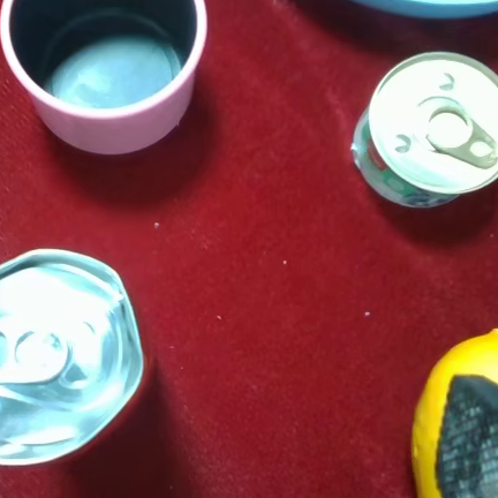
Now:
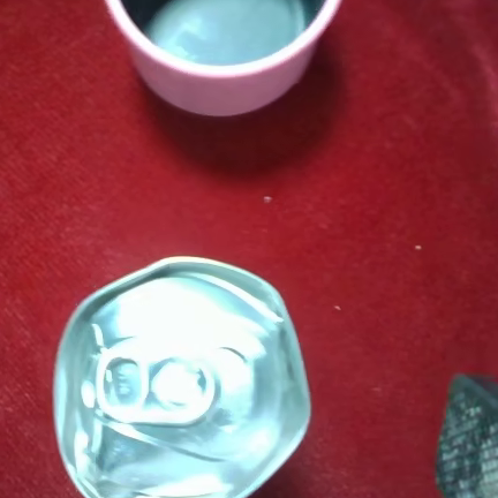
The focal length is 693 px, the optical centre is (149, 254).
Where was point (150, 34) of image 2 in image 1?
[51, 85]
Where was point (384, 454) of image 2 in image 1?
[263, 445]
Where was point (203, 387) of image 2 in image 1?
[58, 351]
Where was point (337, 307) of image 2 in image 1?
[218, 316]
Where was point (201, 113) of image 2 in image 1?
[95, 152]
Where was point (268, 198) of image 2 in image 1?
[157, 224]
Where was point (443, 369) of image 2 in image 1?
[311, 367]
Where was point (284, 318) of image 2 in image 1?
[124, 296]
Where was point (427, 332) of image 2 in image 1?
[296, 335]
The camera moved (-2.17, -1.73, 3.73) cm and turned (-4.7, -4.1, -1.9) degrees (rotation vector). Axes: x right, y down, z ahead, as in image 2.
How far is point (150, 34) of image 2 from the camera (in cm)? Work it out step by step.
Same point in image 1: (51, 85)
Lens distortion: small
With the camera's turn undone = (51, 85) rotated by (4.7, 4.1, 1.9) degrees = (106, 22)
Shift in x = 106 - 150 = -44 px
Pixels from centre = 106 - 149 = -43 px
Depth = (focal length * move right - pixels from centre * move ahead) / shift = (693 * (-2.17) - (-43) * 3.73) / (-44) = (-1503.81 - (-160.39)) / (-44) = -1343.42 / (-44) = 30.5 cm
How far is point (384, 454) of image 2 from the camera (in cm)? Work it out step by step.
Same point in image 1: (263, 445)
Lens distortion: small
With the camera's turn undone = (263, 445) rotated by (4.7, 4.1, 1.9) degrees = (306, 392)
Shift in x = 306 - 384 = -78 px
Pixels from centre = 306 - 149 = 157 px
Depth = (focal length * move right - pixels from centre * move ahead) / shift = (693 * (-2.17) - 157 * 3.73) / (-78) = (-1503.81 - 585.61) / (-78) = -2089.42 / (-78) = 26.8 cm
